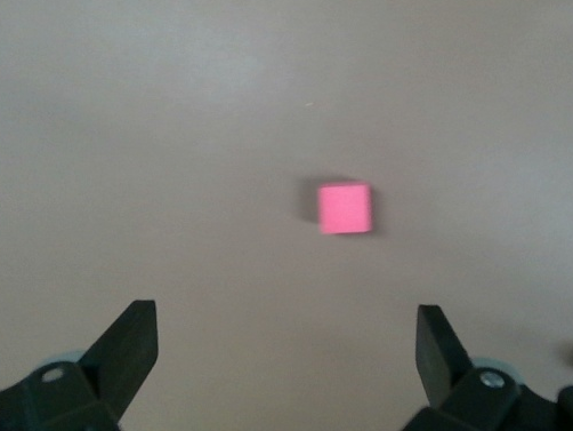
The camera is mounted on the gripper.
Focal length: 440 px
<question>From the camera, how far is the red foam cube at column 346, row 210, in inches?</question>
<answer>22.1in</answer>
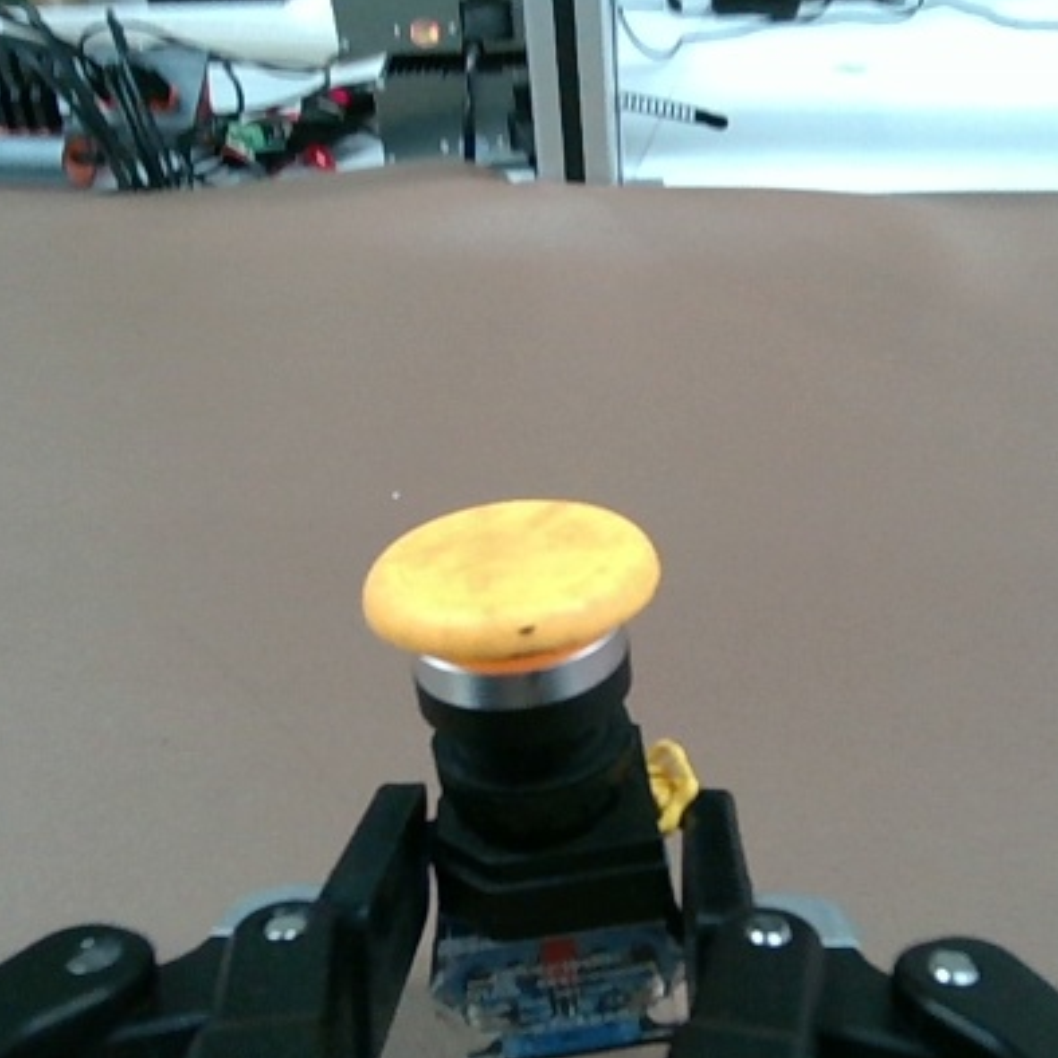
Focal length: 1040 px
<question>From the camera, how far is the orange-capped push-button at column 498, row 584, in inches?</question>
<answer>4.9in</answer>
